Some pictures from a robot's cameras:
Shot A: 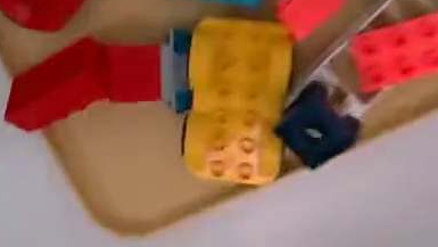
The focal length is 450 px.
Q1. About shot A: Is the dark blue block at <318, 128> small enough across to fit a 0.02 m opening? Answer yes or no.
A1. no

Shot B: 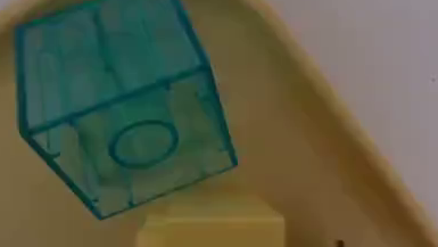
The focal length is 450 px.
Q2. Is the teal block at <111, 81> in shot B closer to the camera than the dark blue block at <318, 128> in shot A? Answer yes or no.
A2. yes

